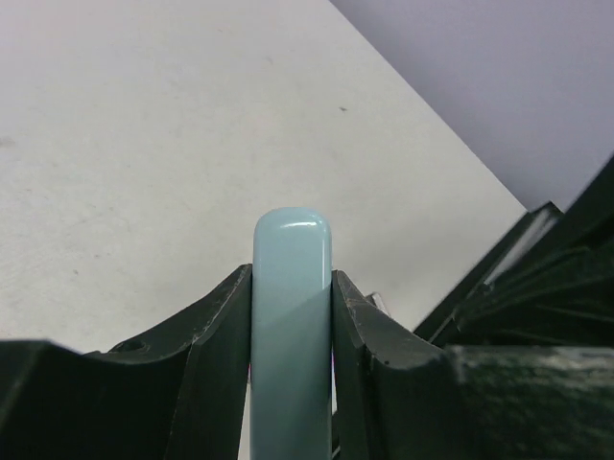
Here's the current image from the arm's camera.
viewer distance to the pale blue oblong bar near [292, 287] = 13 cm
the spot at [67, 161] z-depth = 41 cm
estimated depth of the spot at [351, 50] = 69 cm
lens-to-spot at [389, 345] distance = 7 cm
